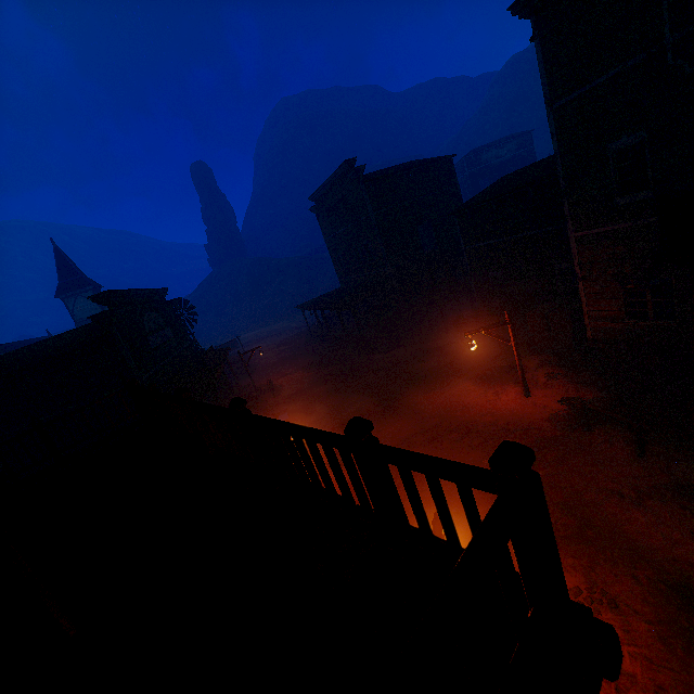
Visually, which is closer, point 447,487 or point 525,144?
point 447,487

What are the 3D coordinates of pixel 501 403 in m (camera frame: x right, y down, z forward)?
(5.76, 2.12, 12.94)

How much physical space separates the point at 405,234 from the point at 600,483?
20747 mm

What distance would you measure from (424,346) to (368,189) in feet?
38.0

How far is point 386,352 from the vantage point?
23.5 meters

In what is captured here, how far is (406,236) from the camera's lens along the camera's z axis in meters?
25.5

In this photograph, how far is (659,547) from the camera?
21.5 feet

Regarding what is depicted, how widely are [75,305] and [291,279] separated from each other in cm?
3563

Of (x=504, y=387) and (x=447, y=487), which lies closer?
(x=447, y=487)

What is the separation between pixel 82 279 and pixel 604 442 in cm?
4921

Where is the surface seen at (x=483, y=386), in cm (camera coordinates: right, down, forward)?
(575, 167, 1467)

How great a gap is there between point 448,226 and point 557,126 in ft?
53.2

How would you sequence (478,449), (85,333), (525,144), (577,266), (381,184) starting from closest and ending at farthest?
(478,449)
(577,266)
(85,333)
(381,184)
(525,144)

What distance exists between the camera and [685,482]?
757 cm

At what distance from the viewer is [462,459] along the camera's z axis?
1081 centimetres

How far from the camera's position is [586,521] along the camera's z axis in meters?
7.54

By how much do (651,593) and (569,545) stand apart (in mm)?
1377

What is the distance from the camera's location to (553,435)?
1039cm

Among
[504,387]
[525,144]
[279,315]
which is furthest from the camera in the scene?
[279,315]

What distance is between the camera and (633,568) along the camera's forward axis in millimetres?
6367

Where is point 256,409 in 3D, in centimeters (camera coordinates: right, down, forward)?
(-549, 378, 2105)

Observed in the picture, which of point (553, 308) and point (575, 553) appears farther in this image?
point (553, 308)

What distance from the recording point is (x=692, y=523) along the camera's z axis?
675 centimetres
